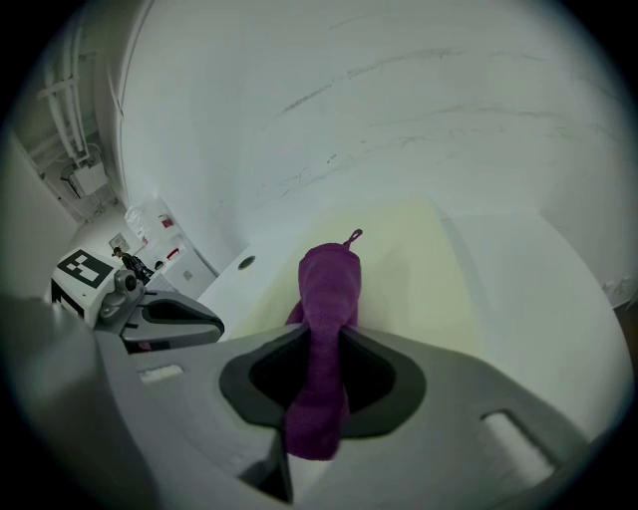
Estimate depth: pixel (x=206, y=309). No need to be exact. About 6 inches
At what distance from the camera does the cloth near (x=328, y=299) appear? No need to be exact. About 4 inches
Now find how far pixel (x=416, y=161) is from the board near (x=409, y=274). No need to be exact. About 8 inches
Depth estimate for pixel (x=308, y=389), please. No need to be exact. About 3 inches
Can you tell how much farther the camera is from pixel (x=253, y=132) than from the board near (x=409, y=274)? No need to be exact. About 4 inches
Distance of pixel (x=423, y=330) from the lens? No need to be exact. About 5 inches
